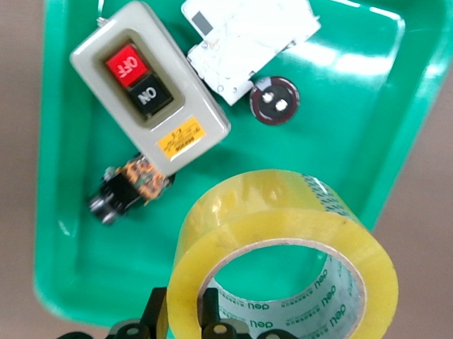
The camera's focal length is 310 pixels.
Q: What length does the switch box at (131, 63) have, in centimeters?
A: The overall length of the switch box at (131, 63) works out to 9.5 centimeters.
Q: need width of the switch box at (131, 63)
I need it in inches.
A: The switch box at (131, 63) is approximately 2.2 inches in width.
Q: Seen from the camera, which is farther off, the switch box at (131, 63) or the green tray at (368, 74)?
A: Between the switch box at (131, 63) and the green tray at (368, 74), the greater distance from the camera belongs to the green tray.
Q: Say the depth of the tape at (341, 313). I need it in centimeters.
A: The depth of the tape at (341, 313) is 15.9 centimeters.
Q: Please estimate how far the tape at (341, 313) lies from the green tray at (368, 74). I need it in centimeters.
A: In the real scene, the tape at (341, 313) and the green tray at (368, 74) are separated by 17.3 centimeters, point to point.
